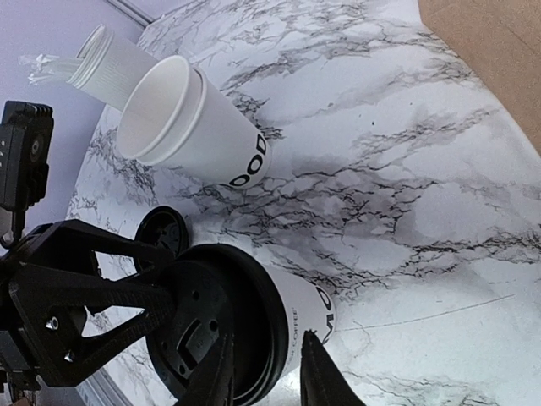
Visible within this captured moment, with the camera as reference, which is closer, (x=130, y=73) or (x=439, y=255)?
(x=439, y=255)

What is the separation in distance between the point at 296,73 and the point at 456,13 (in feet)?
0.586

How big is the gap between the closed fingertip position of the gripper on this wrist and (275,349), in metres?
0.019

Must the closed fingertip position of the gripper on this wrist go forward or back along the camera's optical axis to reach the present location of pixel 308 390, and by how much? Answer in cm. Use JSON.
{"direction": "back", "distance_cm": 1.7}

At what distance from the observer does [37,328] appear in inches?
3.79

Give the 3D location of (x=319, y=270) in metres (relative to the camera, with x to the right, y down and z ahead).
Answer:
(0.045, 0.056, 0.226)

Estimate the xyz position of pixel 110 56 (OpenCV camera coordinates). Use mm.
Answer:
(-214, -201, 334)

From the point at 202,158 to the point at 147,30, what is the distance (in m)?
0.636

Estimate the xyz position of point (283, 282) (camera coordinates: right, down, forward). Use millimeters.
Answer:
(10, 39, 138)

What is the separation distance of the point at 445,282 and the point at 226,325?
0.153 meters

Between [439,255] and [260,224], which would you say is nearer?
[439,255]

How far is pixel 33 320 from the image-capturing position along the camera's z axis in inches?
3.74

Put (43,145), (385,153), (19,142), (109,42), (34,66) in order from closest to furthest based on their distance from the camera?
(19,142), (43,145), (385,153), (34,66), (109,42)

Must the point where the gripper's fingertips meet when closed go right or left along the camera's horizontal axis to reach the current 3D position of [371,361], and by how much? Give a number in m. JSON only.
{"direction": "right", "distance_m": 0.078}

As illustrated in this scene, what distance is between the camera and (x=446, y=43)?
0.207 m

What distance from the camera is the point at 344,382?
0.208 feet

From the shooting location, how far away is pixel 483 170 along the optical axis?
0.173 m

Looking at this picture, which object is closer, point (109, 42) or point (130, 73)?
point (109, 42)

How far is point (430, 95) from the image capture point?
8.22 inches

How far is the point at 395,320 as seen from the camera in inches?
7.18

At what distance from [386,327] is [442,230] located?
0.264 ft

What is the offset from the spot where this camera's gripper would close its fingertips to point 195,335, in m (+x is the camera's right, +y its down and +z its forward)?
(-0.033, 0.011, 0.030)

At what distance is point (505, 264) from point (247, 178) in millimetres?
224

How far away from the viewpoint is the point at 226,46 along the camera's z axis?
390 millimetres

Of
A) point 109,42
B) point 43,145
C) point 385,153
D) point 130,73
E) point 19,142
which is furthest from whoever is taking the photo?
point 130,73

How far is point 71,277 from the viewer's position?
11.2 cm
